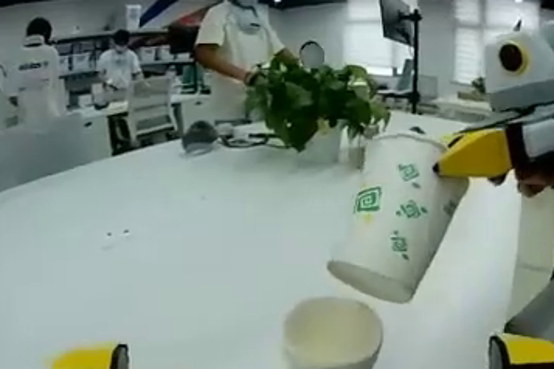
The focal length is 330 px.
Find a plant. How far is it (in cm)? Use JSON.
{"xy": [300, 100], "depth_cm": 79.6}
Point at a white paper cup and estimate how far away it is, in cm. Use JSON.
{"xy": [334, 335], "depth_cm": 21.8}
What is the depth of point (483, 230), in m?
0.568
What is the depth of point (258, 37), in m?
1.580
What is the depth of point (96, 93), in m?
3.416
